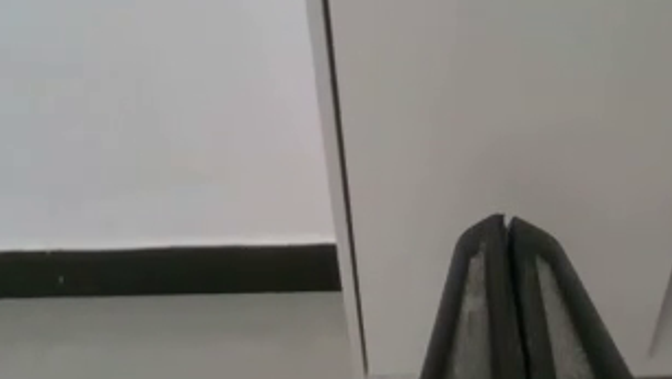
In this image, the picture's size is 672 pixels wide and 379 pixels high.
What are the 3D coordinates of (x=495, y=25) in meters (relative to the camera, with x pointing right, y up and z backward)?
(0.101, 0.103, -0.454)

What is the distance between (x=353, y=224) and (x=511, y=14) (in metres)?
0.194

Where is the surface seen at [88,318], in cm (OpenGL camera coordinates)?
(-32.2, -17.3, -98.3)

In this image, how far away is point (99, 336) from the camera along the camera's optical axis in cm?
95.6

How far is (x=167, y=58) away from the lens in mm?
822

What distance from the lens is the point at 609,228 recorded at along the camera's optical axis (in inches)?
21.31

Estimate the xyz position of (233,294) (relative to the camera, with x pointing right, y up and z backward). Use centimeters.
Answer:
(-13.8, -14.5, -99.4)

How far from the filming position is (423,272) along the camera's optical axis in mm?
575

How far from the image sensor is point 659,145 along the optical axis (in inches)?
19.53

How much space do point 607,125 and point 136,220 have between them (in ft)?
2.115

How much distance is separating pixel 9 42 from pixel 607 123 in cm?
63.7

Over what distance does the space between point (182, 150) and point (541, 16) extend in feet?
1.772

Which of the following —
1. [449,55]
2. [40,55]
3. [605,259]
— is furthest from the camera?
[40,55]

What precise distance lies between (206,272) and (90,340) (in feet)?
0.547

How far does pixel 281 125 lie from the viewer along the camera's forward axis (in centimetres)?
85.7

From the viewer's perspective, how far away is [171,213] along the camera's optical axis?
94.4 cm

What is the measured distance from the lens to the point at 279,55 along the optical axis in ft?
2.649

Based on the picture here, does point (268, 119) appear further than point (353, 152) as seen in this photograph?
Yes

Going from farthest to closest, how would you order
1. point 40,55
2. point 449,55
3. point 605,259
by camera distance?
point 40,55 → point 605,259 → point 449,55

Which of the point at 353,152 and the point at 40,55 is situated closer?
the point at 353,152

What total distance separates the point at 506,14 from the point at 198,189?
1.817ft

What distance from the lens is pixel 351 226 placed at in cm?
54.8
